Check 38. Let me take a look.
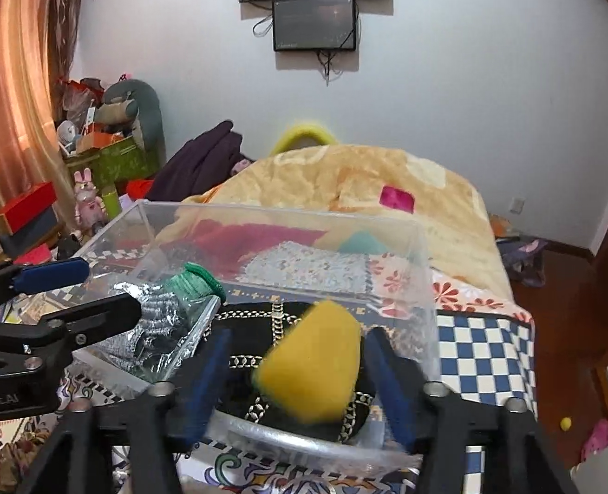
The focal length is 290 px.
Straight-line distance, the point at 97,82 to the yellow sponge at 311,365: 210.4 cm.
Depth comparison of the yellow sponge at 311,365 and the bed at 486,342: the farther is the bed.
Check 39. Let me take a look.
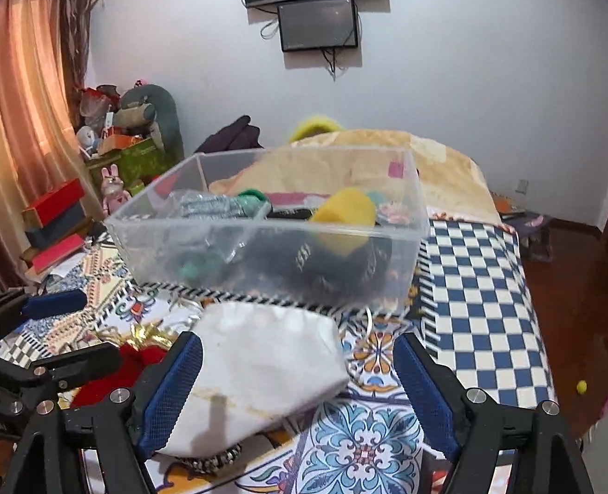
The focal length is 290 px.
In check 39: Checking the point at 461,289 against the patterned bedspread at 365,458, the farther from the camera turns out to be the point at 461,289.
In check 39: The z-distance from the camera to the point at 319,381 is 13.5 cm.
